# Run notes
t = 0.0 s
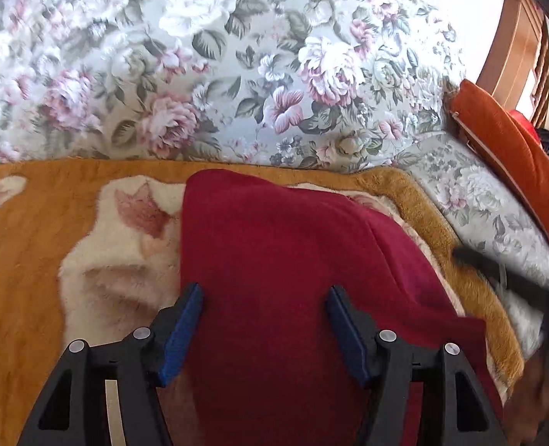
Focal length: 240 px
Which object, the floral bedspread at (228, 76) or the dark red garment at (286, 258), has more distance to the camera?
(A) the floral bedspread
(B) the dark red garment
A
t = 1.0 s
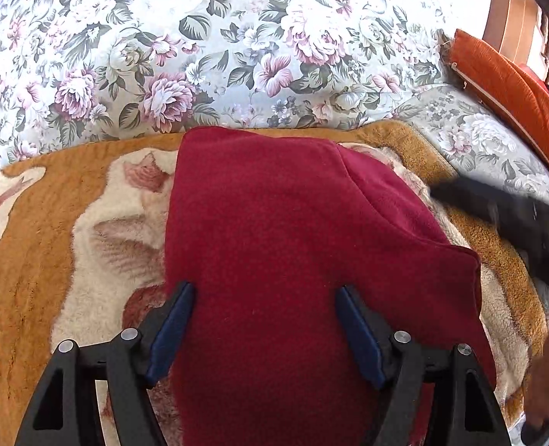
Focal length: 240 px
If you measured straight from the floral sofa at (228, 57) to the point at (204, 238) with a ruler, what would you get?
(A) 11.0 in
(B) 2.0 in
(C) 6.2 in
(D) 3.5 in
A
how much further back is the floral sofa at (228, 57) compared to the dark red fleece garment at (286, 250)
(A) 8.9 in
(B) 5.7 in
B
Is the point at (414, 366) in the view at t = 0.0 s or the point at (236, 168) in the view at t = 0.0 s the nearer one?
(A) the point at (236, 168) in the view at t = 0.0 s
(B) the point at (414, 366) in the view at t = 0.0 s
B
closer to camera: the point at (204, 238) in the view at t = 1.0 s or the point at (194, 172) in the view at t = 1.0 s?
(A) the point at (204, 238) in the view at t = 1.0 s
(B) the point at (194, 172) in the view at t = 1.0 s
A
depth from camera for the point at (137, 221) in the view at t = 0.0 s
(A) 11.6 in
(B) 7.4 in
B
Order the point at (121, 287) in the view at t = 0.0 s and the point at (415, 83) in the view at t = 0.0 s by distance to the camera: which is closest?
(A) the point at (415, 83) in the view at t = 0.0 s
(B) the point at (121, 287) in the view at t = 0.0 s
B
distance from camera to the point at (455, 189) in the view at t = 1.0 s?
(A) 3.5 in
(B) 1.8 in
A
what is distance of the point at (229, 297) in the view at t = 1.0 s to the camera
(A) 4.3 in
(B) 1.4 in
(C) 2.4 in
A
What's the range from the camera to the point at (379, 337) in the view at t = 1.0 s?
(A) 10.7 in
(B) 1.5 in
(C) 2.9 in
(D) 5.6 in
C
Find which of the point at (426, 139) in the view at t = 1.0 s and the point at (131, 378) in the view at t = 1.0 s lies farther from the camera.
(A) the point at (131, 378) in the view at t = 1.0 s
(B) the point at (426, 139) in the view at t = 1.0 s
B
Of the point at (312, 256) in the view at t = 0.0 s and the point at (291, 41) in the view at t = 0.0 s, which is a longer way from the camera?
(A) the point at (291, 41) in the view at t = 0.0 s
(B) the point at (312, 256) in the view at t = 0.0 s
A
